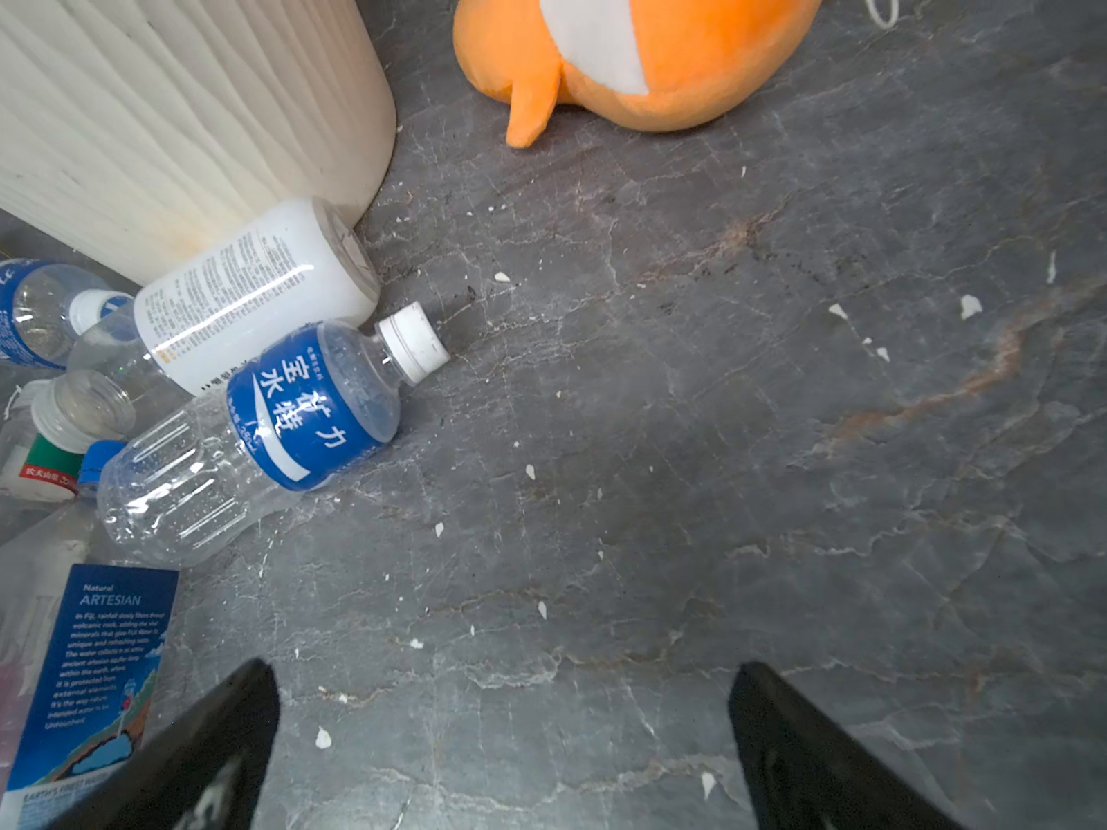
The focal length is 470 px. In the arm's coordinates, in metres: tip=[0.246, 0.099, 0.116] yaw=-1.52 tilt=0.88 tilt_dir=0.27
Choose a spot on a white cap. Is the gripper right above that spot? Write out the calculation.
White cap: at (408, 335)
Where the gripper would land: (568, 647)
Gap right in the picture ≈ -0.057 m
Gap up in the picture ≈ 0.119 m
Picture right, in the arm's axes = (cos(yaw), sin(yaw)) = (cos(-1.52), sin(-1.52)) = (0.051, -0.999)
Picture up, in the arm's axes = (-sin(yaw), cos(yaw)) = (0.999, 0.051)
Move = gap right × picture right + gap up × picture up = -0.057 × (0.051, -0.999) + 0.119 × (0.999, 0.051) = (0.116, 0.063) m
New position = tip + move = (0.246, 0.099) + (0.116, 0.063) = (0.362, 0.162) m
Distance to move = √(0.116² + 0.063²) = 0.132 m
Lined up (within 0.02 m)? 0.132 ≥ 0.02, so no
